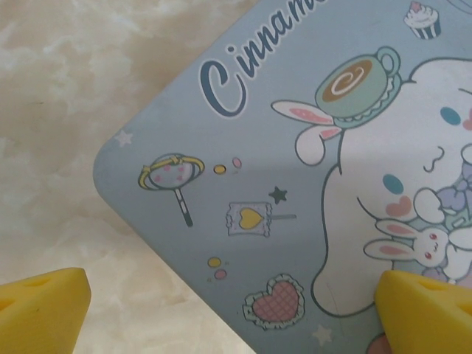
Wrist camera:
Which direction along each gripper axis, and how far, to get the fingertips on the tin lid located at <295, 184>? Right 20 millimetres, up 28 millimetres, forward 17 millimetres
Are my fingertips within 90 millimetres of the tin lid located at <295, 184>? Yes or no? Yes
